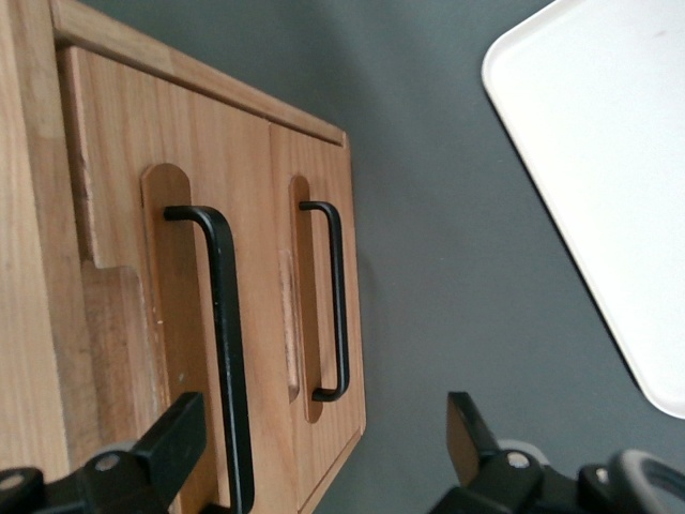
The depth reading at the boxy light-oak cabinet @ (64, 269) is 0.161 m.
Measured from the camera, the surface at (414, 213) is 0.442 m away.
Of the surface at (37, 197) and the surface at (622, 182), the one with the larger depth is the surface at (622, 182).
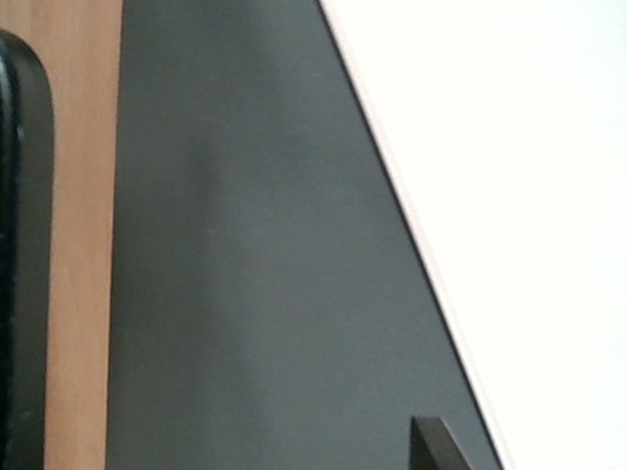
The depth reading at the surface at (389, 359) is 0.384 m.
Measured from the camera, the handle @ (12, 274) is 0.113 m away.
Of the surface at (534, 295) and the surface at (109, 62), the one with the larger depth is the surface at (534, 295).
